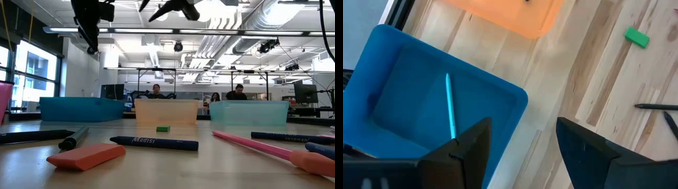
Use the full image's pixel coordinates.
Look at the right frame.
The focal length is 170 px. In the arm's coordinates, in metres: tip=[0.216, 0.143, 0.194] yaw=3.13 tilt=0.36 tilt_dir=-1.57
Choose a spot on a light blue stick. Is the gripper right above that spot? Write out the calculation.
Light blue stick: pixel (450, 105)
Where the gripper would land: (518, 109)
Offset right in the picture: about -0.123 m
Offset up in the picture: about 0.006 m
Picture right, in the arm's axes = (cos(yaw), sin(yaw)) = (cos(3.13), sin(3.13)) = (-1.000, 0.012)
Picture up, in the arm's axes = (-sin(yaw), cos(yaw)) = (-0.012, -1.000)
Move = offset right * picture right + offset up * picture up = -0.123 * (-1.000, 0.012) + 0.006 * (-0.012, -1.000) = (0.123, -0.007) m
Goal = tip + move = (0.216, 0.143) + (0.123, -0.007) = (0.339, 0.136) m
Length of the move = sqrt(0.123^2 + (-0.007)^2) = 0.123 m
Lined up (within 0.02 m)? 0.123 >= 0.02, so no
